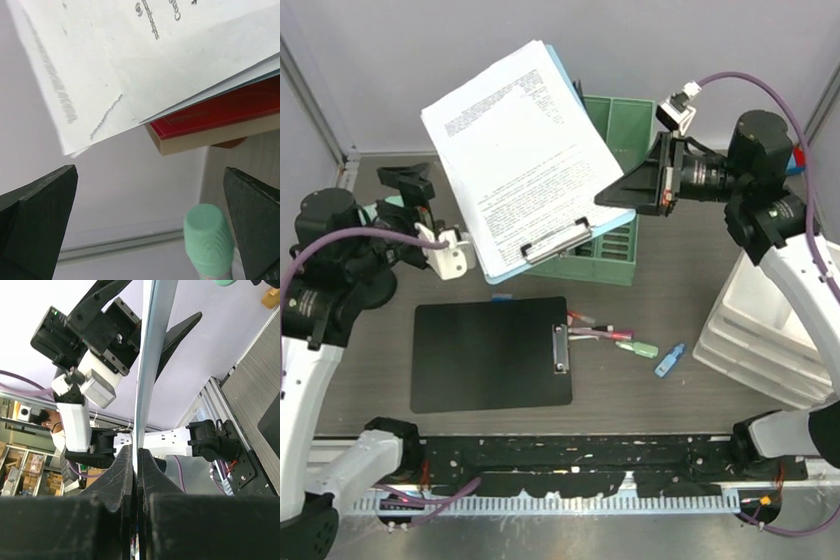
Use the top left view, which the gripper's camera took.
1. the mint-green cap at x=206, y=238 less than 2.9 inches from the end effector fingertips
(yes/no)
No
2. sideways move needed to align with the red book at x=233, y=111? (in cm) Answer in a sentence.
The arm's lateral step to align the jaws with the red book at x=233, y=111 is 10.3 centimeters right.
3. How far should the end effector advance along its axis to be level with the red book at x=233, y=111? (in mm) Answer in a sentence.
For the fingertips to be even with the red book at x=233, y=111, the arm must advance 148 millimeters.
